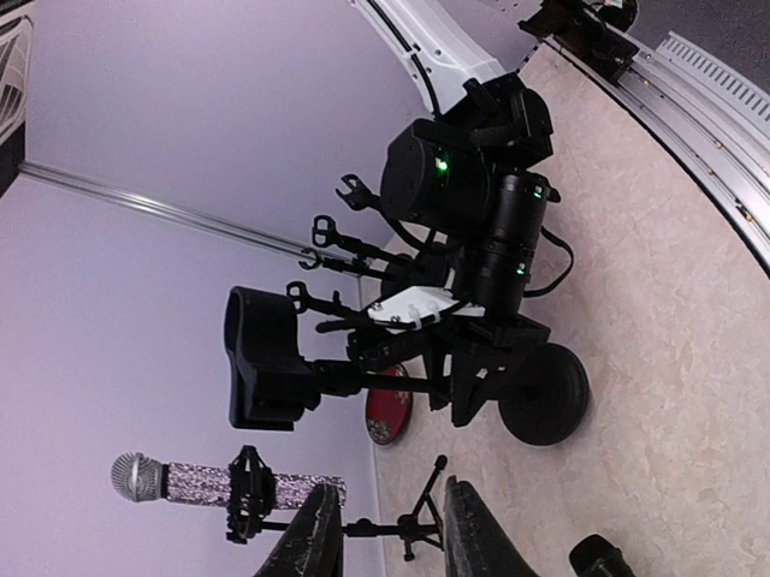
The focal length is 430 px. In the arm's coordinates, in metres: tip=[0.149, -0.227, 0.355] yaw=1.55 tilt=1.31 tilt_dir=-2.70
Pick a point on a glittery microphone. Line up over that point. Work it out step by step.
Glittery microphone: at (142, 480)
Where the gripper would land: (750, 462)
Offset right in the picture ~ -0.338 m
Offset up in the picture ~ 0.026 m, ignoring height (the point only appears below the landing spot because of the viewpoint)
Picture right, in the arm's axes = (cos(yaw), sin(yaw)) = (cos(1.55), sin(1.55)) = (0.021, 1.000)
Picture up, in the arm's axes = (-sin(yaw), cos(yaw)) = (-1.000, 0.021)
Move = offset right * picture right + offset up * picture up = -0.338 * (0.021, 1.000) + 0.026 * (-1.000, 0.021) = (-0.033, -0.337) m
Target = tip + move = (0.149, -0.227) + (-0.033, -0.337) = (0.116, -0.564) m
Distance to move = sqrt((-0.033)**2 + (-0.337)**2) = 0.339 m
Lined up before moving (within 0.02 m)? 0.339 >= 0.02, so no
